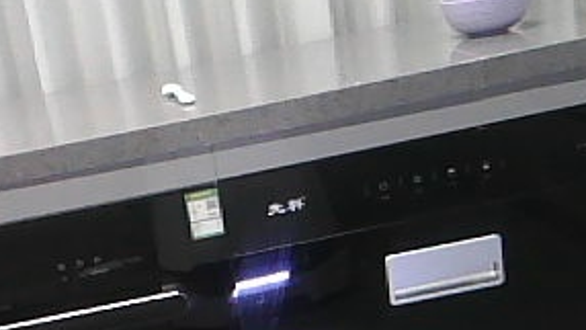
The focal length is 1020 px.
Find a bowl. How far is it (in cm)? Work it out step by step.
Position in the image: (474, 13)
Edges: (448, 19), (526, 5)
Size in pixels = √((526 − 448)² + (19 − 5)²) = 79 px
Actual size ≈ 11.1 cm
Distance from the camera = focal length × actual size ÷ size in pixels = 1020 × 11.1 ÷ 79 = 143.3 cm
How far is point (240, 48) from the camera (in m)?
1.958
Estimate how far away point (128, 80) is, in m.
1.852
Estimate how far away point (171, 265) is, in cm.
141.4
